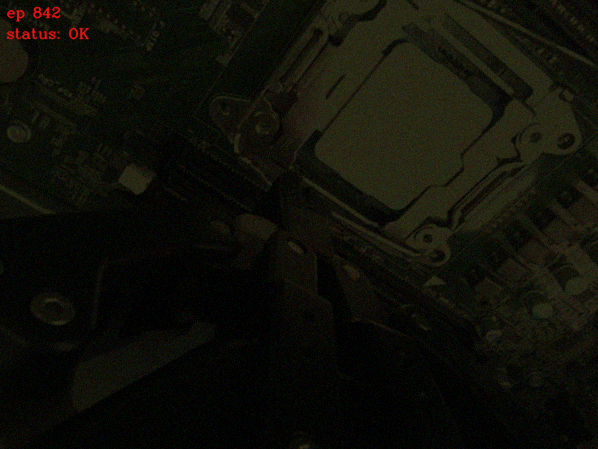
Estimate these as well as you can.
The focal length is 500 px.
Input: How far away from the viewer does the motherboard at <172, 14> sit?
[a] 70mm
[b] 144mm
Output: b
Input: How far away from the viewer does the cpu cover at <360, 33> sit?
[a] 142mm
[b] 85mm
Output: a
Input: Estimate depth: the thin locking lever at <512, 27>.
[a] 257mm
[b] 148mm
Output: b
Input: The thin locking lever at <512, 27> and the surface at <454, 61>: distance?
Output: 18mm
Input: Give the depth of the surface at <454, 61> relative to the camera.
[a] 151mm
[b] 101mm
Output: a
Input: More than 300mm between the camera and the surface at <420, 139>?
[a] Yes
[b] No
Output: b
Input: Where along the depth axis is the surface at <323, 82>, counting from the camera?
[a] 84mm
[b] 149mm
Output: b
